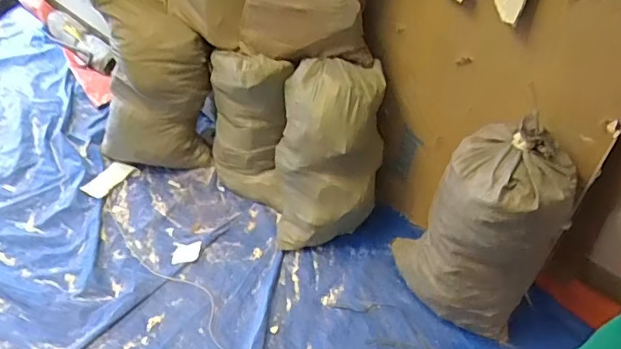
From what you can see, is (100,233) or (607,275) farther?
(100,233)

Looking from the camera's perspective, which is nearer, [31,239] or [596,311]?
[596,311]

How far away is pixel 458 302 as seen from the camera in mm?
1525

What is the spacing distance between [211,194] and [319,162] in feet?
1.666

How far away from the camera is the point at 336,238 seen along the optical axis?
5.893 ft

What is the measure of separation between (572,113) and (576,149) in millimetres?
100

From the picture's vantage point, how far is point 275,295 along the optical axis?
169.3 centimetres

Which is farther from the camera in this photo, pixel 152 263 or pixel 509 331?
pixel 152 263

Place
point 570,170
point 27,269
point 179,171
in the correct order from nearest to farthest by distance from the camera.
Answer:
1. point 570,170
2. point 27,269
3. point 179,171

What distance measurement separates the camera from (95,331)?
1.621m

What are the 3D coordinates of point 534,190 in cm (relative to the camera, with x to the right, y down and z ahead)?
(53.4, 3.9, 126.8)

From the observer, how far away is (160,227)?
1.889 meters

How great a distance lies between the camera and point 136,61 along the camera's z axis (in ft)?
6.038

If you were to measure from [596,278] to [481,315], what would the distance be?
0.389m

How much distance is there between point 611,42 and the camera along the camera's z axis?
1261mm

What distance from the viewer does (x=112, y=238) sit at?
1.870 m

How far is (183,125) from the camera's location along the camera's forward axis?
196.2 cm

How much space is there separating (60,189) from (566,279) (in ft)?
5.896

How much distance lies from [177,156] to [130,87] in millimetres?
322

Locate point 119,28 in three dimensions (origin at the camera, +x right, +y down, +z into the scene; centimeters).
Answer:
(-63.4, -48.4, 178.9)

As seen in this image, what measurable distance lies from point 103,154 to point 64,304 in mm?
646

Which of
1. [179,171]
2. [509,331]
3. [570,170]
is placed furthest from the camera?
[179,171]

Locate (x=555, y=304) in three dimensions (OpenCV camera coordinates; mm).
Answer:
(766, 408, 1660)
